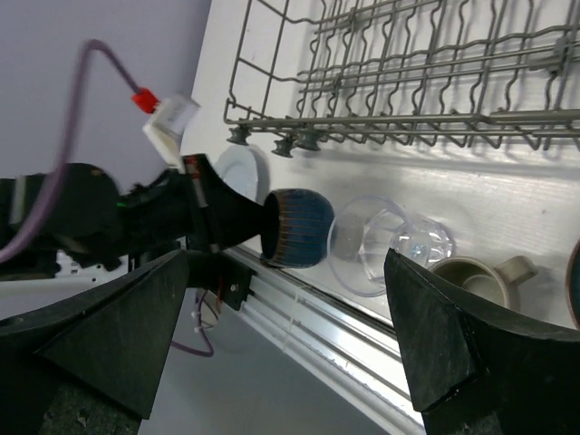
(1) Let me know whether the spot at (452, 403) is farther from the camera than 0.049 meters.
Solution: Yep
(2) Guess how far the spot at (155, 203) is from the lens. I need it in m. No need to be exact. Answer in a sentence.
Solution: The distance from the camera to the spot at (155, 203) is 0.32 meters.
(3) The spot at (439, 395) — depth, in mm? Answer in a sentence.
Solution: From where the picture was taken, the spot at (439, 395) is about 91 millimeters away.
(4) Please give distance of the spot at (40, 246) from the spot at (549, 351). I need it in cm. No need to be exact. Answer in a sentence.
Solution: Measured in 3D, the distance from the spot at (40, 246) to the spot at (549, 351) is 31 centimeters.
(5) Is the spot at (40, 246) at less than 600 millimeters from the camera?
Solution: Yep
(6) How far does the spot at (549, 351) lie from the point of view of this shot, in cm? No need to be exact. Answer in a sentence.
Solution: From the lens, the spot at (549, 351) is about 5 centimeters away.
